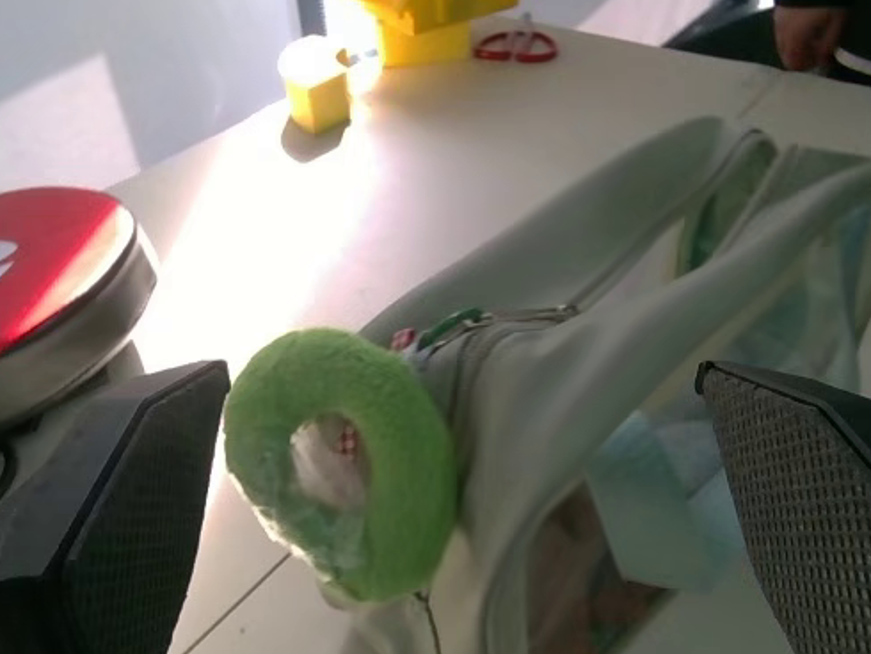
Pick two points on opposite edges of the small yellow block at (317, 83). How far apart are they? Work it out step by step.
True span ≈ 5.4 cm
Endpoints: (287, 85), (348, 82)
Span in the image = sqrt((348 - 287)^2 + (85 - 82)^2) = 61 px
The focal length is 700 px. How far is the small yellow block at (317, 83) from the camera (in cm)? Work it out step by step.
Depth = focal length * true span / span in the image = 700 * 5.4 / 61 = 62.0 cm
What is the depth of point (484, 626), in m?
0.18
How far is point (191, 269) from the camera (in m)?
0.48
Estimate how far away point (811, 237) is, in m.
0.22
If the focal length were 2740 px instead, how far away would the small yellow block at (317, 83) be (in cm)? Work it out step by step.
Depth = focal length * true span / span in the image = 2740 * 5.4 / 61 = 242.6 cm
